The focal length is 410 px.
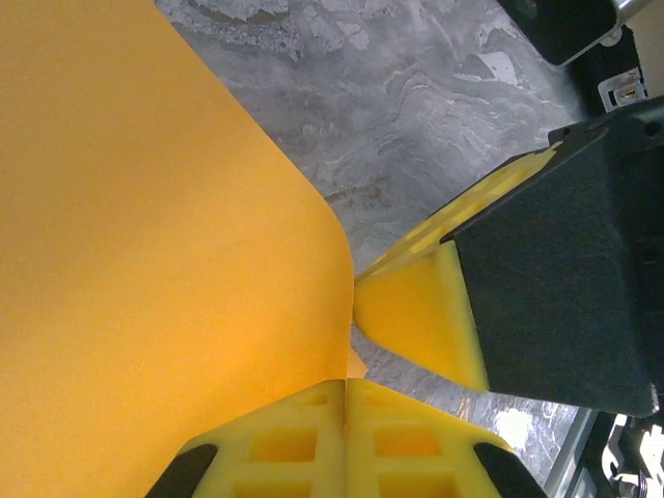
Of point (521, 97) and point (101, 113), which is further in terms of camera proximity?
point (521, 97)

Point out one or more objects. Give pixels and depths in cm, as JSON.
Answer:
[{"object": "sheet", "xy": [135, 260], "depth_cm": 11.8}]

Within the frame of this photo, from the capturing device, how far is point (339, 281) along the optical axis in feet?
0.514

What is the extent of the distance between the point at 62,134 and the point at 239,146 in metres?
0.051

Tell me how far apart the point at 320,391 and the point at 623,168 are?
7.6 centimetres

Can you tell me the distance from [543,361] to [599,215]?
3.2 cm

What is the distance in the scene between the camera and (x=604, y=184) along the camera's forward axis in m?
0.078

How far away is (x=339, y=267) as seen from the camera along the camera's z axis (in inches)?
6.20

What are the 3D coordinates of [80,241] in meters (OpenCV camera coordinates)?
(-0.071, -0.002, 0.111)

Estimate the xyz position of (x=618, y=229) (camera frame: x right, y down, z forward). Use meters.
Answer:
(0.056, -0.004, 0.079)

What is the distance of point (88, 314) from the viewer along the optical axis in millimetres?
110

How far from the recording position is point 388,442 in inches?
2.82

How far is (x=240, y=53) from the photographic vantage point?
0.146 m

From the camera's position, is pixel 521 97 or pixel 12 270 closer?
pixel 12 270

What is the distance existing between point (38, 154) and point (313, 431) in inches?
4.02

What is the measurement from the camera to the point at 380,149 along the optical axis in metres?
0.180

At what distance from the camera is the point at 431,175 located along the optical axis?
19.7cm

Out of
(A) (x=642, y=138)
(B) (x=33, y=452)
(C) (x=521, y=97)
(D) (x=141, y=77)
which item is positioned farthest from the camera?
(C) (x=521, y=97)
